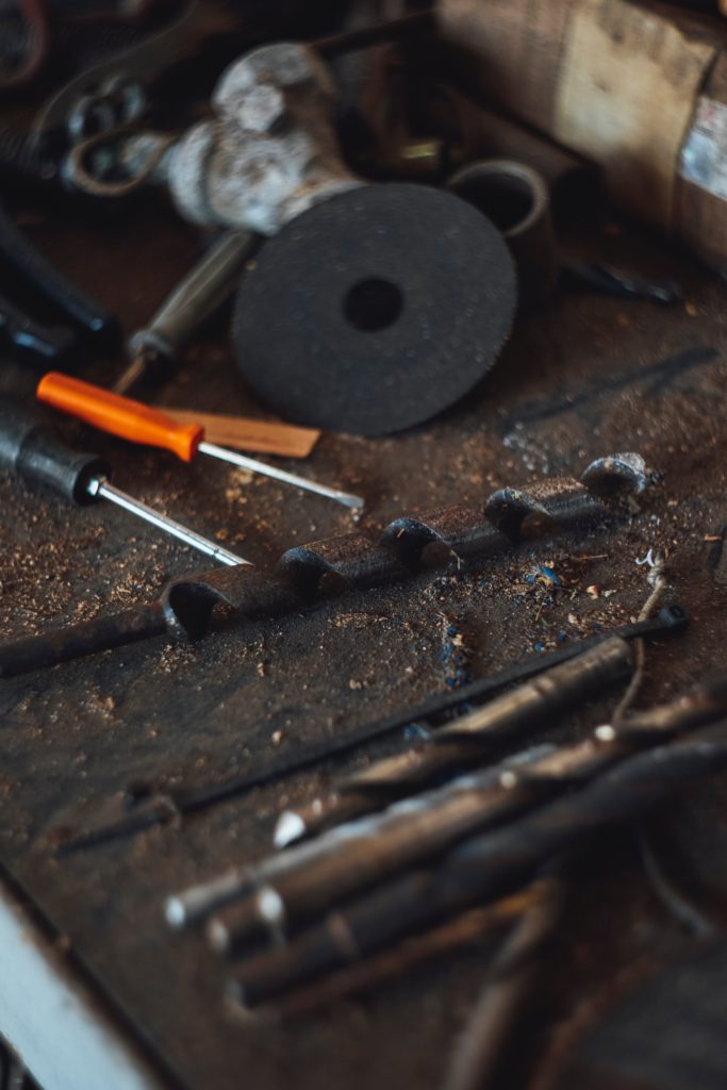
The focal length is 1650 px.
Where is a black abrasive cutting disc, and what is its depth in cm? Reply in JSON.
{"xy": [375, 310], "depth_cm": 65.2}
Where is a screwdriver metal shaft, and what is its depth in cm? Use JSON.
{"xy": [280, 475], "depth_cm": 59.7}
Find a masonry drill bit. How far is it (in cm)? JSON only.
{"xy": [282, 861], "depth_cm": 42.5}
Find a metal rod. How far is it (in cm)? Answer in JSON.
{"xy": [464, 738], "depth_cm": 46.9}
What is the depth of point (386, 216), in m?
0.652
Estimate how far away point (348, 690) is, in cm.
51.3
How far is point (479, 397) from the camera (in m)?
0.639
